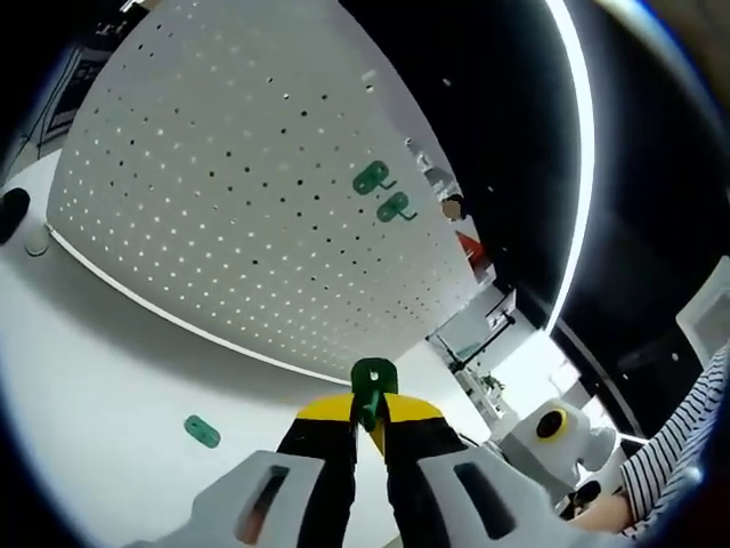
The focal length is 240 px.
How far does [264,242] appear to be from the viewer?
25.3 cm

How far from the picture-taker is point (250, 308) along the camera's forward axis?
299 millimetres

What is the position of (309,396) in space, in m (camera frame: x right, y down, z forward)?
(-0.105, 0.211, 0.400)

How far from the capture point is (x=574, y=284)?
8.903ft

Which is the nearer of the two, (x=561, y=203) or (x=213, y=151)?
(x=213, y=151)

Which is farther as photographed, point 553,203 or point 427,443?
point 553,203

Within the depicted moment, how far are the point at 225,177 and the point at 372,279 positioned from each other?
0.238 metres

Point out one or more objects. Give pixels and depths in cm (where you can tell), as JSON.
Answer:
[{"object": "white pegboard", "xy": [228, 194], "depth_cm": 20.4}, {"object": "striped sleeve", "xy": [681, 438]}, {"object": "white table", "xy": [104, 354]}, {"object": "small green hook", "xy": [371, 380], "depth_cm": 11.6}]

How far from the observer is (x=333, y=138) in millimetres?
211

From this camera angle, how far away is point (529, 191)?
228.2 cm

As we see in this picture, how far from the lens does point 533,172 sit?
201.7cm

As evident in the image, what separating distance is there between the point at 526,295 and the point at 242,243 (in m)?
5.262

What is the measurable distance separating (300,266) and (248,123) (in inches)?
7.06

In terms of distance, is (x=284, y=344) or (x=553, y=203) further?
(x=553, y=203)

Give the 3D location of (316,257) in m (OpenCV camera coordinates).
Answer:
(-0.062, -0.030, 0.293)

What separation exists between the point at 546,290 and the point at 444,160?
2.875m

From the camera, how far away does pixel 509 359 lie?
4378 mm

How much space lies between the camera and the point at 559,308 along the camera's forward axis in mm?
3227
